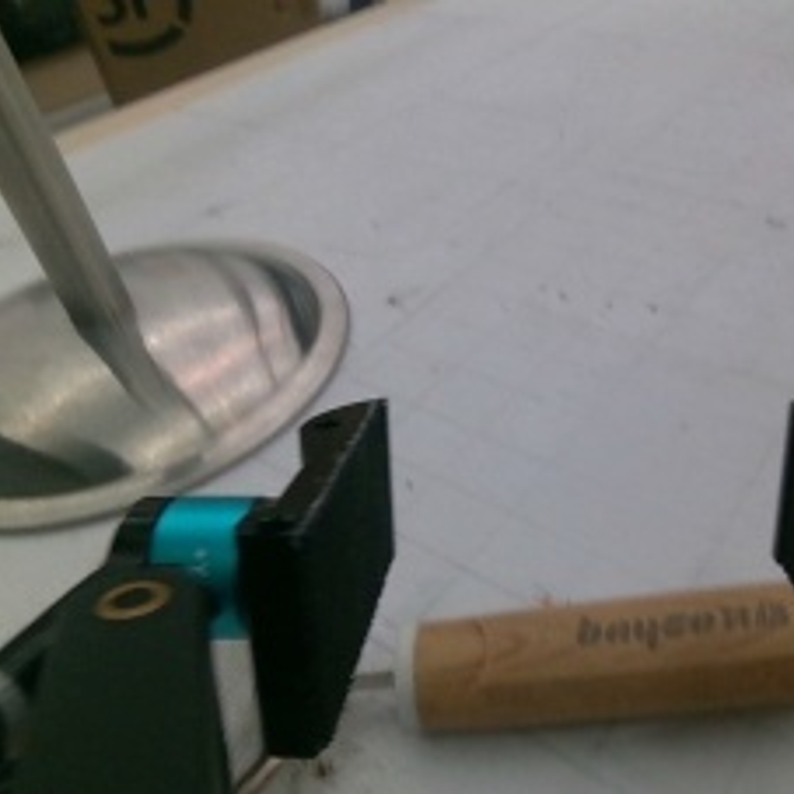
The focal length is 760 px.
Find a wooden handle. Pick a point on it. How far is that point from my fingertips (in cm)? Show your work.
Where the fingertips would meet: at (579, 469), depth ≈ 11.4 cm
Wooden handle: at (722, 648), depth ≈ 14.3 cm
Forward = object depth - fingertip depth = 14.3 - 11.4 = 2.9 cm
Right of the fingertips ≈ 2.9 cm
Down from the fingertips ≈ 3.6 cm
Total distance = sqrt(forward^2 + right^2 + down^2) = sqrt(2.9^2 + 2.9^2 + 3.6^2) = 5.5 cm
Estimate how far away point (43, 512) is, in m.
0.20
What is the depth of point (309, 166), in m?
0.36
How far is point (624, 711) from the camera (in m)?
0.14
